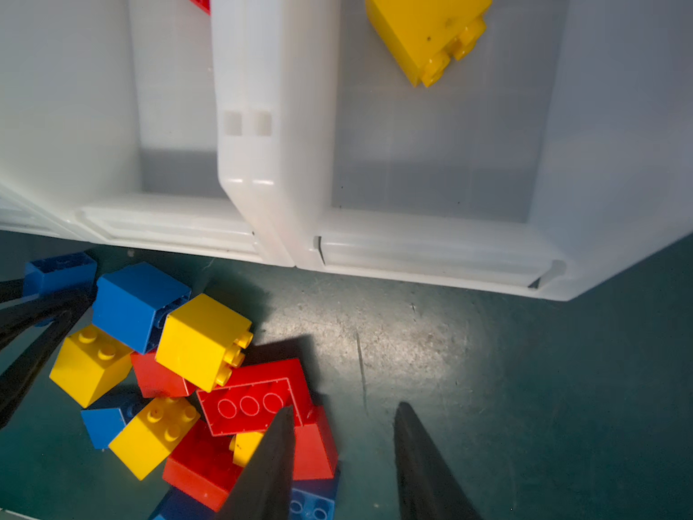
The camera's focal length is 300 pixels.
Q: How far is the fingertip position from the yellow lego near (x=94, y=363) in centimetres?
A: 17.8 cm
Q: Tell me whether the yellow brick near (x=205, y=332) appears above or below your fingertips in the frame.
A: above
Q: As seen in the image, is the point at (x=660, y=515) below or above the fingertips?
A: below
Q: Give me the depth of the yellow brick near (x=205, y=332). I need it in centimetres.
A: 17.2 cm
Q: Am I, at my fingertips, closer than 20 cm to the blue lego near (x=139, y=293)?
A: yes
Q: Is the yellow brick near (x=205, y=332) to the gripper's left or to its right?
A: left
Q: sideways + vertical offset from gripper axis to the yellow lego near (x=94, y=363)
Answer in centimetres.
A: left: 14.9 cm, down: 5.5 cm
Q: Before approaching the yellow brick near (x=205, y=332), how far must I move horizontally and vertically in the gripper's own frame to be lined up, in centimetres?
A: left: 7.3 cm, down: 2.8 cm
